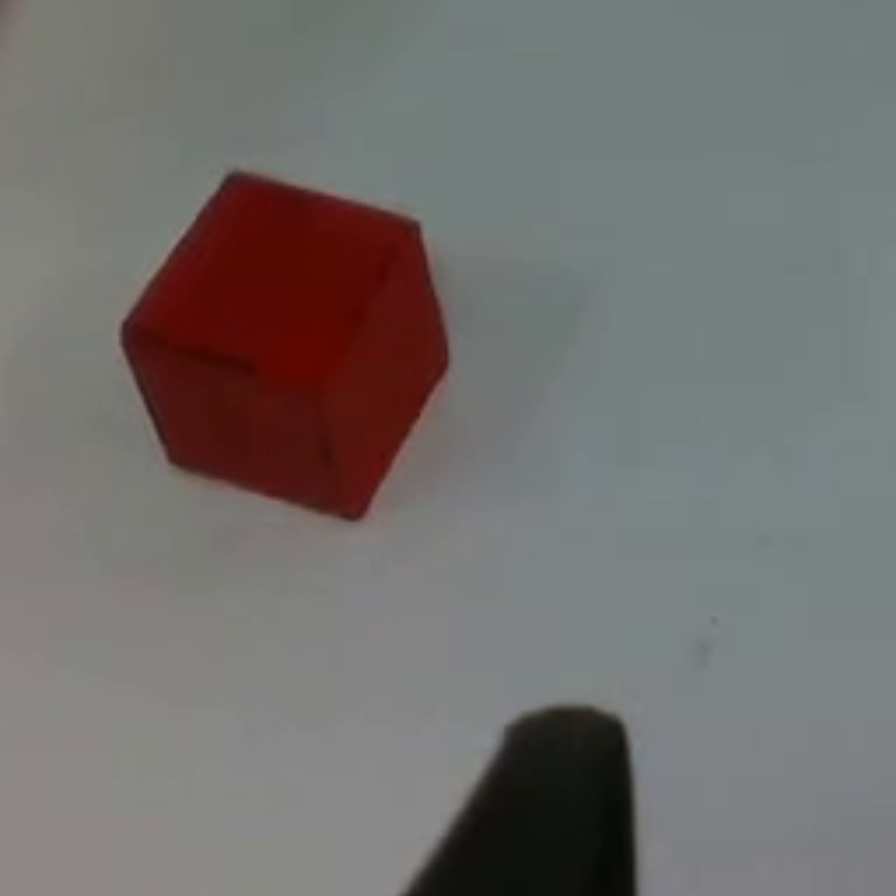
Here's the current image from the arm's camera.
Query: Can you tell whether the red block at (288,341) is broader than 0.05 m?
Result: Yes
